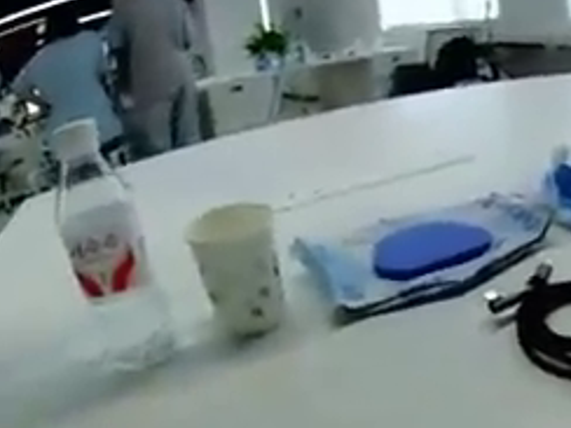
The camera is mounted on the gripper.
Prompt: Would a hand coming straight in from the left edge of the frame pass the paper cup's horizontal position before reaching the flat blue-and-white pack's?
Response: yes

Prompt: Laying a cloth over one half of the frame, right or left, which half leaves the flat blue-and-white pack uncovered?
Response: left

